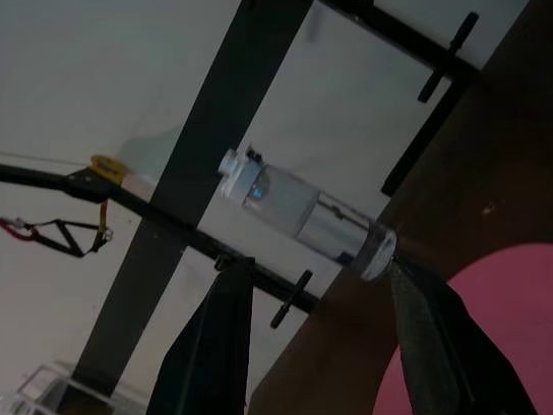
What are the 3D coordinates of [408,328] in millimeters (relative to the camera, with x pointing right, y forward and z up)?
(29, 92, -27)

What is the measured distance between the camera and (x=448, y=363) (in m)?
0.069

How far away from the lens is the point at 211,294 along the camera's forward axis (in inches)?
3.44

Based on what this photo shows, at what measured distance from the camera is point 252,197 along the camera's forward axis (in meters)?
0.518

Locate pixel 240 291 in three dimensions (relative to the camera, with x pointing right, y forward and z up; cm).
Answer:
(-0.8, 8.6, -1.8)

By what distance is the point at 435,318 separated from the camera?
7.7 centimetres

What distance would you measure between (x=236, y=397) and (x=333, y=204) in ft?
1.584

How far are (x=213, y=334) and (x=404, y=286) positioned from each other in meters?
0.046

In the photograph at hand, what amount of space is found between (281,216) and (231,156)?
0.098m

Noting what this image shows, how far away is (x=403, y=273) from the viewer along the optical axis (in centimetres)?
9.6

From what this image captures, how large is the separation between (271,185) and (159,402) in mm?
455

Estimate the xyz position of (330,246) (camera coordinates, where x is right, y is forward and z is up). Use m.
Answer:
(0.071, 0.541, -0.051)

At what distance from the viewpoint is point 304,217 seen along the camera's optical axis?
52.5cm

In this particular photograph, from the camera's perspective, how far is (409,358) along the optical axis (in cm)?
9.1

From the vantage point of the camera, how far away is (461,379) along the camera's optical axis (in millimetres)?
65

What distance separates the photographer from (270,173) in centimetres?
51.9
